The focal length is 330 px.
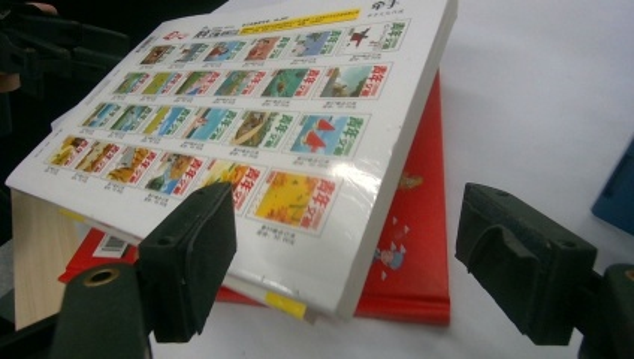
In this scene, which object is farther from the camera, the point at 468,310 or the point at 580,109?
the point at 580,109

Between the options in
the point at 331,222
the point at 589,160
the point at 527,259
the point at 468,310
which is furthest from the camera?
the point at 589,160

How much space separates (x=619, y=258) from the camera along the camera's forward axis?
0.131 m

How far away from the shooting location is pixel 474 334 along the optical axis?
0.131 metres

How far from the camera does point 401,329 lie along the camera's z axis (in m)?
0.141

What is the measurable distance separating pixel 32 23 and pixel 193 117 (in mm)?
202

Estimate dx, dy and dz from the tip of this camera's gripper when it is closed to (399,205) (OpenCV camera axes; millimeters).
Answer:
(34, 7, 54)

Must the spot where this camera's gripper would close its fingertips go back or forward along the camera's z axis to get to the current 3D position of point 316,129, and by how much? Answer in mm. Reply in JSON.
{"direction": "forward", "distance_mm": 36}

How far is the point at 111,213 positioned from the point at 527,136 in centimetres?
23.3

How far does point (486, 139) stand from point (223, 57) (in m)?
0.180

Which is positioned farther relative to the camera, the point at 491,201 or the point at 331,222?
the point at 331,222

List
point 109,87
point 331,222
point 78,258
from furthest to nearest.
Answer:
point 109,87 → point 78,258 → point 331,222

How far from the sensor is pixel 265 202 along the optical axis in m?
0.128

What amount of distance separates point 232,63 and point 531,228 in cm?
20.2

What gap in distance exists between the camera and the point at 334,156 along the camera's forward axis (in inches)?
5.04

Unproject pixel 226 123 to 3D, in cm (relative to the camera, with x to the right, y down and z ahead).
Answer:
(-5.1, -3.2, 18.4)

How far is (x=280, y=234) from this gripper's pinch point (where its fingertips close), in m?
0.024

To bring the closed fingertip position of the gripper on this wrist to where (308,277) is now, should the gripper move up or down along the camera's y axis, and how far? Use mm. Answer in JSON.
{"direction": "down", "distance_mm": 22}

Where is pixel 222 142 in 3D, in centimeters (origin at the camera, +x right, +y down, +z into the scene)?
(-5.1, -2.0, 17.5)

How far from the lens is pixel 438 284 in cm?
13.8

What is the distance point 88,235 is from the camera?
233 mm

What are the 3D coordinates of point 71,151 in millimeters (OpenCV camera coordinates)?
(-178, -20, 234)

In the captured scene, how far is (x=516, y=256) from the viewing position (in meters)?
0.070

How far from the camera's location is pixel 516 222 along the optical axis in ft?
0.242

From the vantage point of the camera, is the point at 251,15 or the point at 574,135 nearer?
the point at 574,135

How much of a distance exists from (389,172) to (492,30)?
0.658 feet
